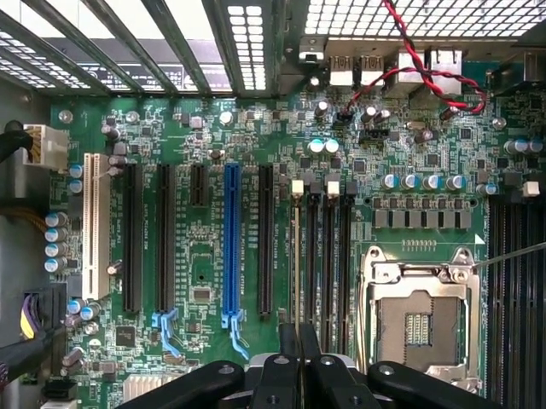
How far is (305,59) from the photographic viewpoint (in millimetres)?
185

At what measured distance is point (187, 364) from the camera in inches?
8.20

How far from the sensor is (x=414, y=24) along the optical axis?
0.160 meters

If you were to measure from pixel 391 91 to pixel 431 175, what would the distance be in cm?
5.8

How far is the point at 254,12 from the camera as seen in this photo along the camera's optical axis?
11.7cm

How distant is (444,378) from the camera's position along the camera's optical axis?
0.204 metres

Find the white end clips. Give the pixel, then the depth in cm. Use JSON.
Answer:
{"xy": [298, 187], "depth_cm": 19.1}

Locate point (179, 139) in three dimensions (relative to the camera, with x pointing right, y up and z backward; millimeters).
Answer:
(-58, 43, -209)

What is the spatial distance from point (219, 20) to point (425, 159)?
149 millimetres

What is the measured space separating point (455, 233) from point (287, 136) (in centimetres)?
12.1

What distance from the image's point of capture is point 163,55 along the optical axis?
17.6 cm

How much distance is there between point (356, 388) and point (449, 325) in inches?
5.88

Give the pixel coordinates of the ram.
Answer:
(296, 256)

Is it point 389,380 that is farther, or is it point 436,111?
point 436,111

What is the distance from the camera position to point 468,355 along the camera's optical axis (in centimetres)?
20.7

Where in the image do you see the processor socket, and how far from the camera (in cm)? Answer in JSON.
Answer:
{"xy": [422, 319], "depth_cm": 20.8}

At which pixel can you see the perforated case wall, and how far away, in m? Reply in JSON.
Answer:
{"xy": [257, 35], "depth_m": 0.133}

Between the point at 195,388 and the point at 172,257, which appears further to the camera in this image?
the point at 172,257

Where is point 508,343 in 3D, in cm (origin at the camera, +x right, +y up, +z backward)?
(14.7, -8.4, -20.6)

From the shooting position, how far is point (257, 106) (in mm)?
210

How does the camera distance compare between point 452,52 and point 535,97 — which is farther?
point 535,97
